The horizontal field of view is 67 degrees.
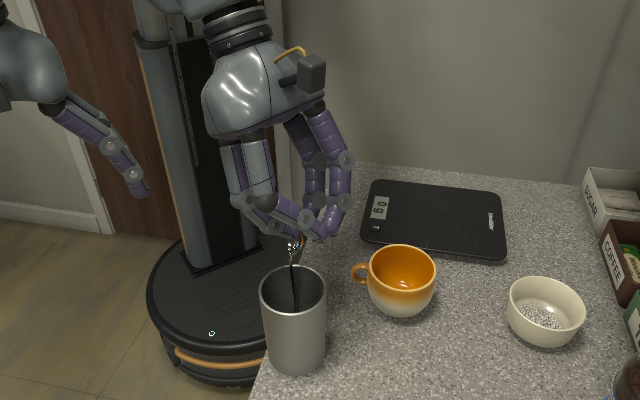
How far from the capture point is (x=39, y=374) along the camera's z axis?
1.60m

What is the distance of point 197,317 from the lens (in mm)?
1456

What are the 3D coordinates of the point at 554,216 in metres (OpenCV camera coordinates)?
(0.389, 0.027, 0.800)

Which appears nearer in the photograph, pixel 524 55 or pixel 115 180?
pixel 524 55

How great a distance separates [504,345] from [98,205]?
188.3 cm

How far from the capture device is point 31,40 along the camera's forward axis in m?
0.40

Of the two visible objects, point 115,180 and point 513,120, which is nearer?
point 513,120

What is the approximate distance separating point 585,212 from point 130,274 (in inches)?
66.90

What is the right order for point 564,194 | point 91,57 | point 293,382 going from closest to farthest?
point 293,382 → point 564,194 → point 91,57

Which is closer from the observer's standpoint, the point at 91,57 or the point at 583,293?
the point at 583,293

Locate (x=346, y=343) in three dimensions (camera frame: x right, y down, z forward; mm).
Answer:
(33, 180, 605)

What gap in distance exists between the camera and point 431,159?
1.59m

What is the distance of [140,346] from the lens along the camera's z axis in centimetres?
168.6

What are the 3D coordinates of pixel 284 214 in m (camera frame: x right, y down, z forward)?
(-0.032, 0.013, 0.434)

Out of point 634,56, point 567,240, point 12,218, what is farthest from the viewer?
point 12,218

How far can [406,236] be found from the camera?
0.74 meters

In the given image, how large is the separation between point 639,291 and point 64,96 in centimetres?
67.9

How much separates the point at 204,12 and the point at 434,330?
1.506 ft

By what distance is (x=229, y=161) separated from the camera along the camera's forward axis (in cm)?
45.0

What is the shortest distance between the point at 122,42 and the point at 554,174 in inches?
57.32

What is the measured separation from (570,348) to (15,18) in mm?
1856

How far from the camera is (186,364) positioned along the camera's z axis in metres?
1.50

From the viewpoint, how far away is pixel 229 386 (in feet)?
4.96
